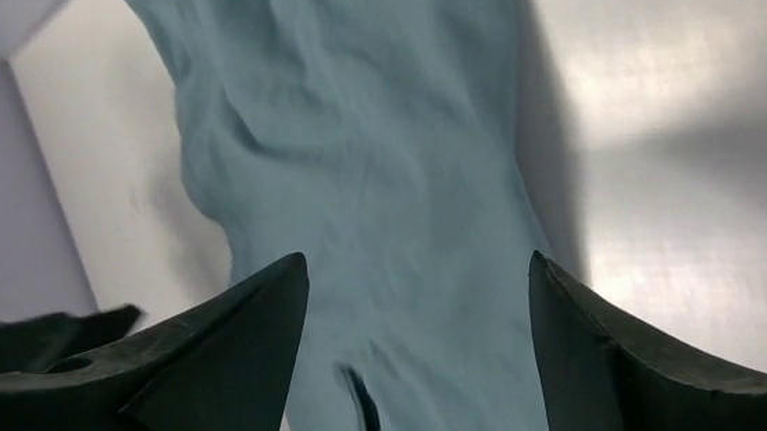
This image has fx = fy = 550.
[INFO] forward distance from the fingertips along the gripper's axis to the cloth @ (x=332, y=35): 4.8 in.
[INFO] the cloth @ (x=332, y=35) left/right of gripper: Left.
